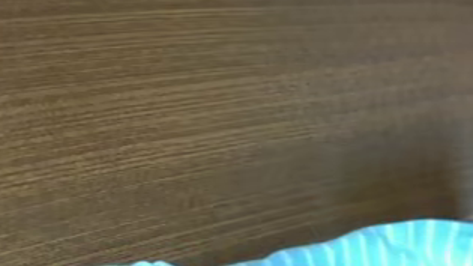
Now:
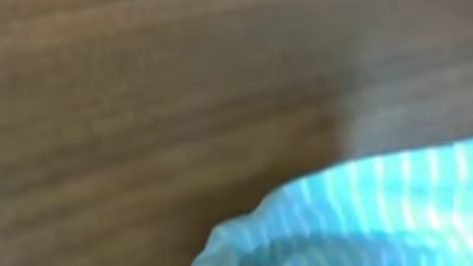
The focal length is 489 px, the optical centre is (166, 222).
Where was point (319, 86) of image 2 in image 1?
[414, 212]
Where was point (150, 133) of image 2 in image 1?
[262, 249]
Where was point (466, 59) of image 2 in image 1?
out of view
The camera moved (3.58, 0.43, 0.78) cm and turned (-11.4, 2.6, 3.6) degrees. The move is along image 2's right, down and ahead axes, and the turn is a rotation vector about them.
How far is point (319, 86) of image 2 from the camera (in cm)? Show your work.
Match in image 1: (414, 212)
Lens distortion: small
Without the rotation = (414, 212) rotated by (11.4, -2.6, -3.6) degrees = (389, 99)
Disparity in x = 389 − 319 = 70 px
Pixels from centre = 389 − 166 = 223 px
Depth = (focal length × move right − pixels from centre × move ahead) / disparity = (489 × 3.58 − 223 × 0.78) / 70 = (1750.62 − 173.94) / 70 = 1576.68 / 70 = 22.5 cm
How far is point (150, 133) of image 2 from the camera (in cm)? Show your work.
Match in image 1: (262, 249)
Lens distortion: small
Without the rotation = (262, 249) rotated by (11.4, -2.6, -3.6) degrees = (238, 146)
Disparity in x = 238 − 150 = 88 px
Pixels from centre = 238 − 166 = 72 px
Depth = (focal length × move right − pixels from centre × move ahead) / disparity = (489 × 3.58 − 72 × 0.78) / 88 = (1750.62 − 56.16) / 88 = 1694.46 / 88 = 19.3 cm
